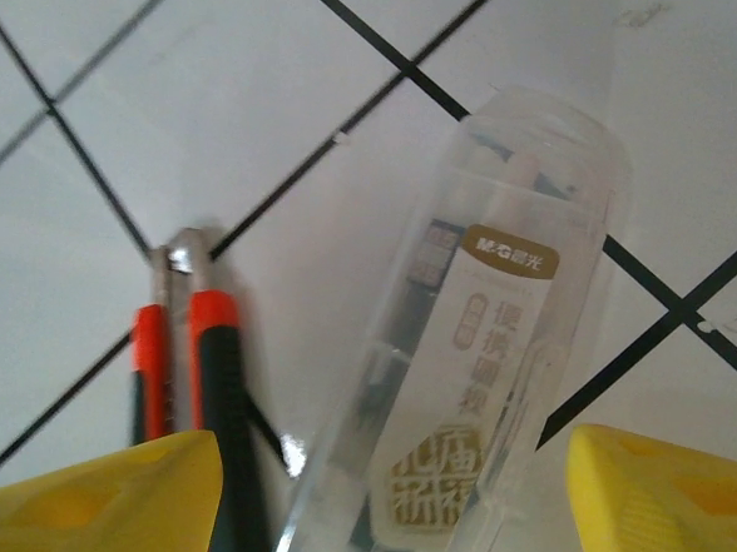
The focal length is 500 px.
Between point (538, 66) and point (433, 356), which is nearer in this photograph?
point (433, 356)

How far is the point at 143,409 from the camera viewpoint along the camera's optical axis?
135 millimetres

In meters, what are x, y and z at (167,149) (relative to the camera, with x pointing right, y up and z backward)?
(-0.069, 0.043, -0.170)

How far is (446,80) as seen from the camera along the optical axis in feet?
0.472

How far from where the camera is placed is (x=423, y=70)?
147mm

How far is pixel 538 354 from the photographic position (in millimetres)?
109

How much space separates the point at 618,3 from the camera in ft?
0.436

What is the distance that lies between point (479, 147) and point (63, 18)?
18.1cm

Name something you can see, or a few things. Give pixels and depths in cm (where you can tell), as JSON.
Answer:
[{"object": "clear case", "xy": [493, 343]}, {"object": "red cutter", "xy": [211, 381], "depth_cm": 13.1}]

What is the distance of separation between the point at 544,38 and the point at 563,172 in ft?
0.136

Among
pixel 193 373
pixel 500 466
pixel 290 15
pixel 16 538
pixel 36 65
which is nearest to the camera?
pixel 16 538

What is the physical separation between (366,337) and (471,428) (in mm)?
40

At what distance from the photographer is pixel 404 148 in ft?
0.470

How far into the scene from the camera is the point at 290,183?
15.2cm

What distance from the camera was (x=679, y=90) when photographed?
12.4 cm

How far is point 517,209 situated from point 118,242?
12.9 cm

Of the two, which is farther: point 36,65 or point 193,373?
point 36,65

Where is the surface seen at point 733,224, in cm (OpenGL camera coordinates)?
(8.6, 1.2, -11.4)
